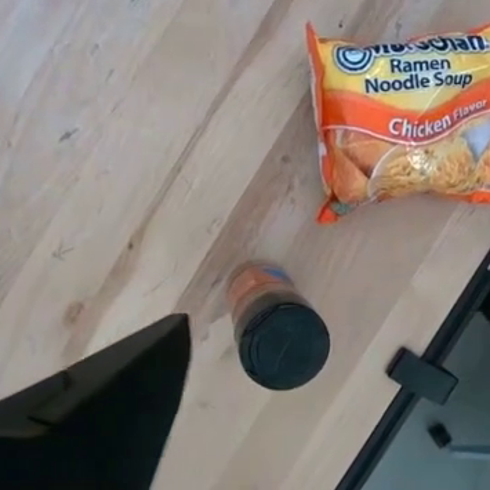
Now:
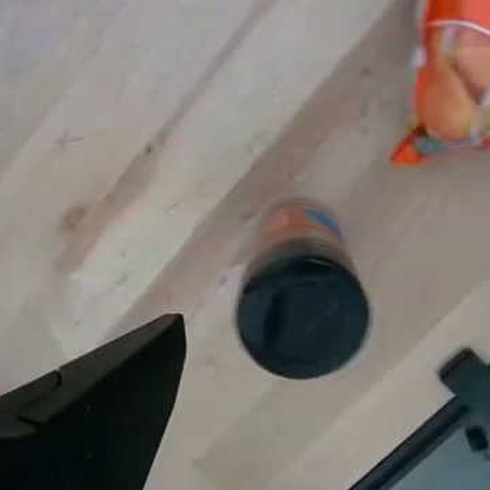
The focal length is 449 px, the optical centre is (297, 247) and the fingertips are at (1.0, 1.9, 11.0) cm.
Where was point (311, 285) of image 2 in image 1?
[286, 322]
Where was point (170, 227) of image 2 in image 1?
[156, 304]
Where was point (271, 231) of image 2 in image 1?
[244, 291]
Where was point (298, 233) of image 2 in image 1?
[266, 289]
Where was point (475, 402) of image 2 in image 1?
[418, 387]
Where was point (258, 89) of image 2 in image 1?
[209, 185]
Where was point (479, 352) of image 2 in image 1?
[411, 348]
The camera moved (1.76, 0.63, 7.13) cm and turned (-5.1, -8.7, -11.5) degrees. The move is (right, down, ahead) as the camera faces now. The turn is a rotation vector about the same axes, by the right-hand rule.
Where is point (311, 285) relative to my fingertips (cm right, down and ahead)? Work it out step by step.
Same point in image 1: (286, 322)
Lens distortion: small
Corrected for the turn = (286, 322) rotated by (5.1, 8.7, 11.5) degrees = (343, 285)
Disparity in x = 343 - 311 = 32 px
Pixels from centre = 343 - 297 = 46 px
Depth = (focal length × move right - pixels from centre × move ahead) / disparity = (449 × 1.76 - 46 × 7.13) / 32 = (790.24 - 327.98) / 32 = 462.26 / 32 = 14.4 cm
Right of the camera = (x - centre x) × depth / focal length = (311 - 297) × 14.4 / 449 = 0.4 cm
Down from the camera = (y - centre y) × depth / focal length = (285 - 247) × 14.4 / 449 = 1.2 cm
Offset = (right, down, depth) - fingertips = (0.4, 1.2, 14.4) - (1.0, 1.9, 11.0) = (-0.6, -0.7, 3.4) cm
Would the fingertips close on that exact spot? no
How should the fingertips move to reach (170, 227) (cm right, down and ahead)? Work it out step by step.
Same point in image 1: (156, 304)
Lens distortion: small
Corrected for the turn = (156, 304) rotated by (5.1, 8.7, 11.5) degrees = (224, 241)
Disparity in x = 224 - 170 = 54 px
Pixels from centre = 224 - 297 = -73 px
Depth = (focal length × move right - pixels from centre × move ahead) / disparity = (449 × 1.76 - (-73) × 7.13) / 54 = (790.24 - (-520.49)) / 54 = 1310.73 / 54 = 24.3 cm
Right of the camera = (x - centre x) × depth / focal length = (170 - 297) × 24.3 / 449 = -6.9 cm
Down from the camera = (y - centre y) × depth / focal length = (227 - 247) × 24.3 / 449 = -1.1 cm
Offset = (right, down, depth) - fingertips = (-6.9, -1.1, 24.3) - (1.0, 1.9, 11.0) = (-7.9, -3.0, 13.3) cm
Would the fingertips close on that exact spot? no
